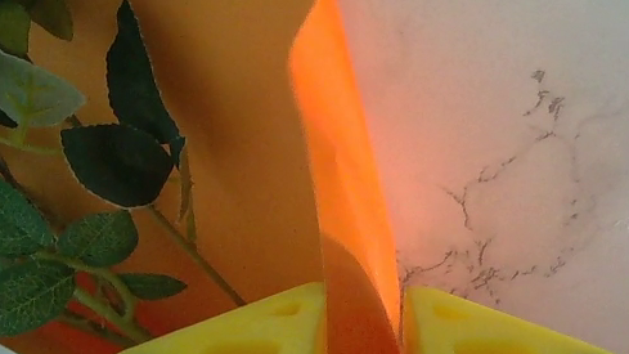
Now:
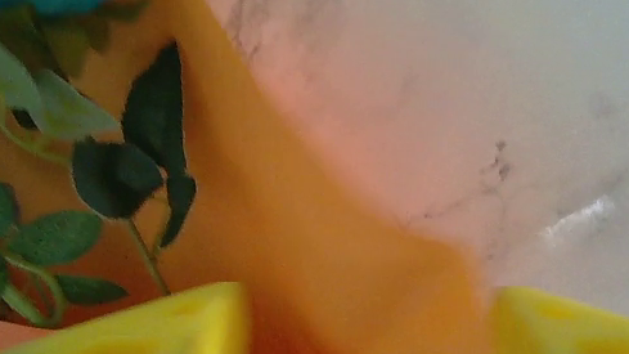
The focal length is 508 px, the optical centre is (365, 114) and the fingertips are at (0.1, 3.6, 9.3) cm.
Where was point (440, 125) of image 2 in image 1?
[456, 69]
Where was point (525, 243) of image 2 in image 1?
[615, 190]
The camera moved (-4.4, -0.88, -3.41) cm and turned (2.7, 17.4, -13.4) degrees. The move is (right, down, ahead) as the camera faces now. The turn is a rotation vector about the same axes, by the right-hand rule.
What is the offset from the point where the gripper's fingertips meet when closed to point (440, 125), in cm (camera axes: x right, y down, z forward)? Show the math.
Match in image 1: (456, 69)
Lens distortion: small
Corrected for the turn = (456, 69) rotated by (-2.7, -17.4, 13.4) degrees = (307, 97)
Parallax in x = 307 - 440 = -133 px
Pixels from centre = 307 - 365 = -58 px
Depth = (focal length × move right - pixels from centre × move ahead) / parallax = (508 × (-4.4) - (-58) × (-3.41)) / (-133) = (-2235.2 - 197.78) / (-133) = -2432.98 / (-133) = 18.3 cm
Right of the camera = (x - centre x) × depth / focal length = (440 - 365) × 18.3 / 508 = 2.7 cm
Down from the camera = (y - centre y) × depth / focal length = (125 - 114) × 18.3 / 508 = 0.4 cm
From the fingertips = (right, down, depth) - fingertips = (2.7, 0.4, 18.3) - (0.1, 3.6, 9.3) = (2.6, -3.2, 9.0) cm
If I closed now, would that point be between the fingertips? no
